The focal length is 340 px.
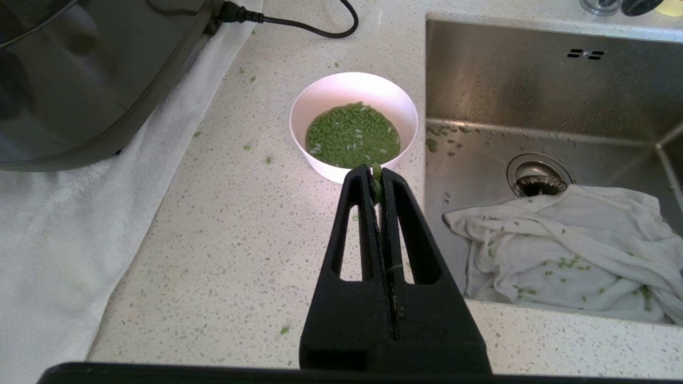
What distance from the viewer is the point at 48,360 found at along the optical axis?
10.87 inches

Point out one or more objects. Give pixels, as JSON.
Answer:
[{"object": "white cloth", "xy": [566, 251]}]

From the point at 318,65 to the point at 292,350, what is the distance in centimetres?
34.3

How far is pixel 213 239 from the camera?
0.334 m

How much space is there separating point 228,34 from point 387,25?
223mm

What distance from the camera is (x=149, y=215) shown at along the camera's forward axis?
13.50 inches

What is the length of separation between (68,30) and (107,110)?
2.35 inches

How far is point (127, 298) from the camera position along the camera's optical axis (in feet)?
1.004

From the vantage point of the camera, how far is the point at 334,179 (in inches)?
13.97

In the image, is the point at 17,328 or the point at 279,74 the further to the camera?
the point at 279,74

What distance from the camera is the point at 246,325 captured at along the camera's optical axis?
0.961 feet

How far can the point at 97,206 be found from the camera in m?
0.344

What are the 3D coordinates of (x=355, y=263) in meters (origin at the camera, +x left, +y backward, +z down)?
(-0.012, -0.311, 0.064)

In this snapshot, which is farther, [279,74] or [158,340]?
[279,74]

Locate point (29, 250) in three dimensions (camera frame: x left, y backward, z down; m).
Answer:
(0.298, -0.326, 0.056)

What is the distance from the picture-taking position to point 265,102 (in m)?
0.422

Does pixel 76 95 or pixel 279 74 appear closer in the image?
pixel 76 95

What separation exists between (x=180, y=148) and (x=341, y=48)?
24.7 centimetres
